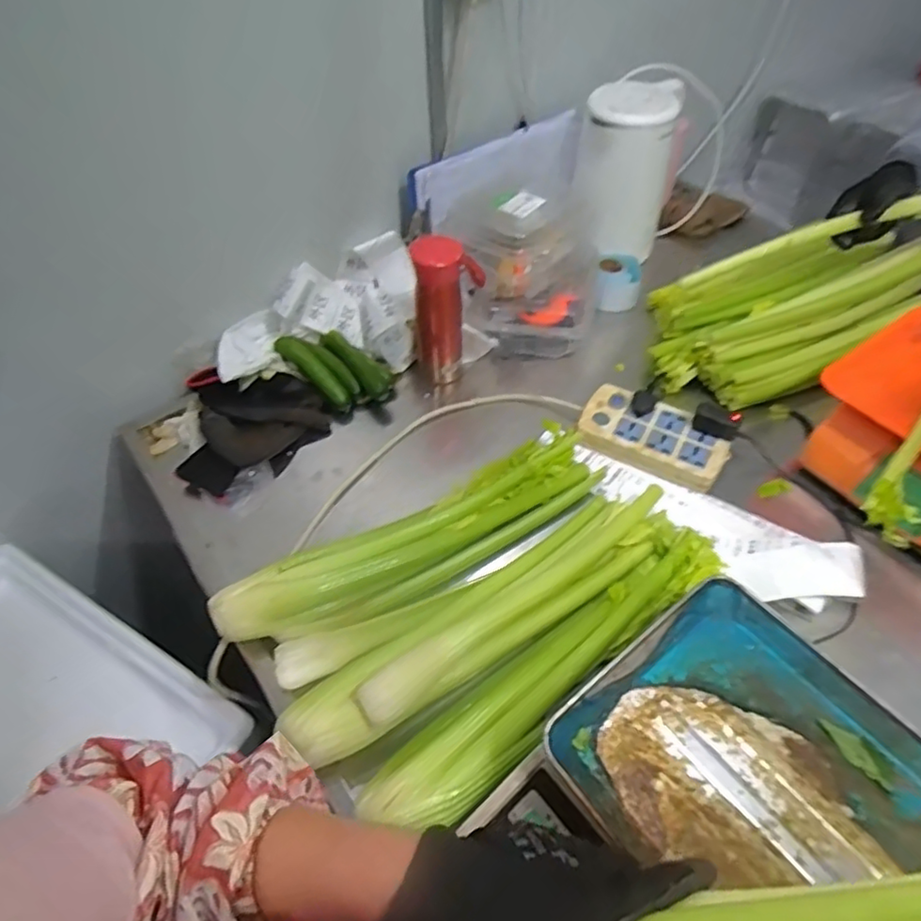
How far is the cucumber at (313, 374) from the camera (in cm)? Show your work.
Edge pixels: (279, 337), (352, 408)
True size ≈ 13.8 cm
Size in the image = √((352 − 279)² + (408 − 337)²) = 102 px
Focal length ≈ 630 px
Distance = focal length × true size / size in the image = 630 × 13.8 / 102 = 85.2 cm
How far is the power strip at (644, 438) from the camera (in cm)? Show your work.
Edge pixels: (584, 406), (724, 465)
True size ≈ 19.5 cm
Size in the image = √((724 − 584)² + (465 − 406)²) = 152 px
Distance = focal length × true size / size in the image = 630 × 19.5 / 152 = 80.8 cm
